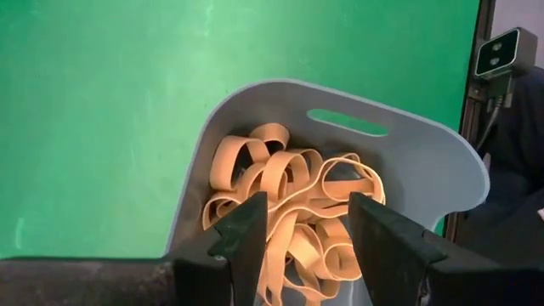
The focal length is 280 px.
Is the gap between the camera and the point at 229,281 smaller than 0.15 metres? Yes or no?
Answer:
yes
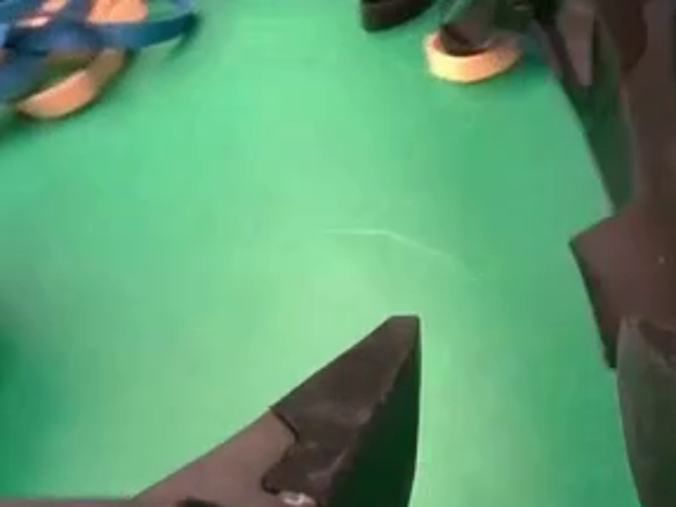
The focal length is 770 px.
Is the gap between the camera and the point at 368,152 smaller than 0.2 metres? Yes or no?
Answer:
no
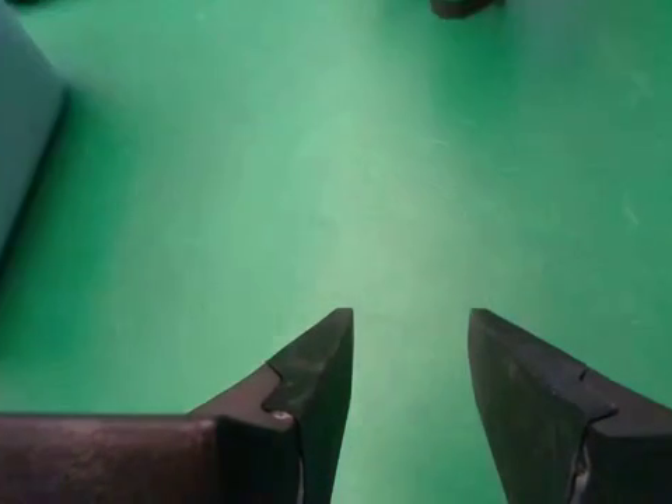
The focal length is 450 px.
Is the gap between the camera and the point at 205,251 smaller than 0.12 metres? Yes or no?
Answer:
no
